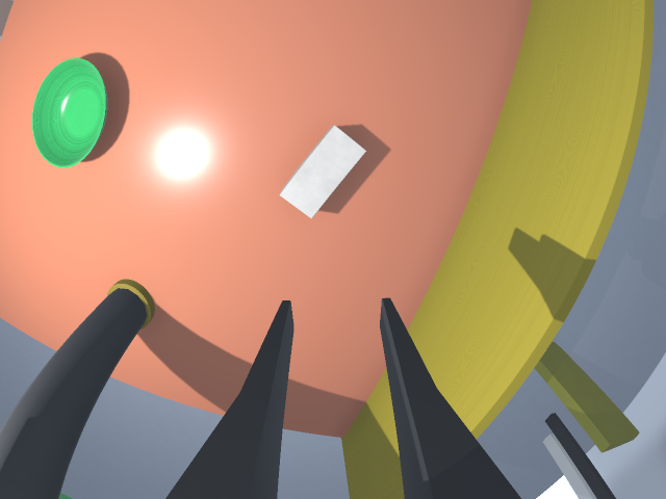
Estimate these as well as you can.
**Question:** Which lies at the greater depth: the block at x=322, y=172 or the spot at x=625, y=168?
**Answer:** The block at x=322, y=172.

**Question:** Depth to the bowl at x=70, y=112, please.
**Answer:** Roughly 330 mm.

**Question:** Farther one, the spot at x=14, y=214 or the spot at x=0, y=350?
**Answer:** The spot at x=0, y=350.

